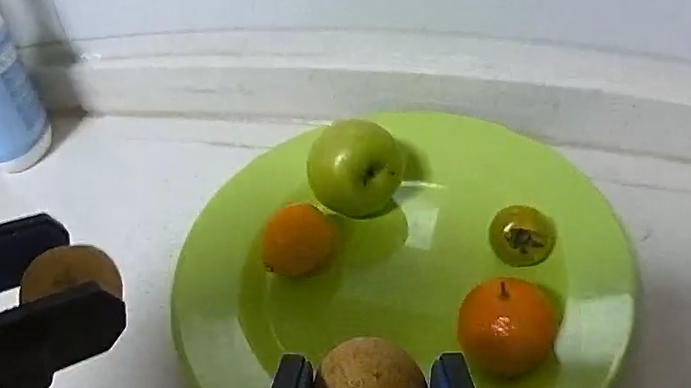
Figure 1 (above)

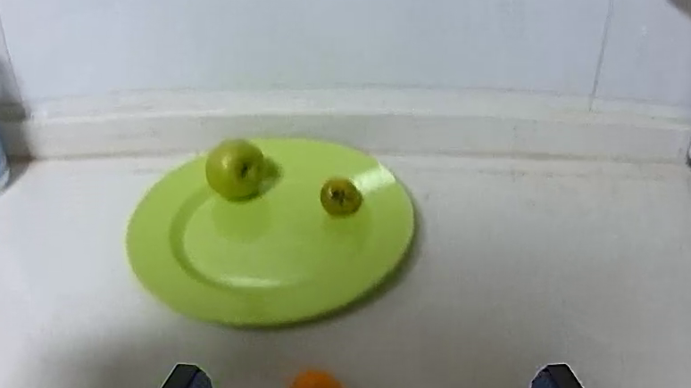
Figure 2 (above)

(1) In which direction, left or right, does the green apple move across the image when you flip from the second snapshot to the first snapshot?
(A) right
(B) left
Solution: A
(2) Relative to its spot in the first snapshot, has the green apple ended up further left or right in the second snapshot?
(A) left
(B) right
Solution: A
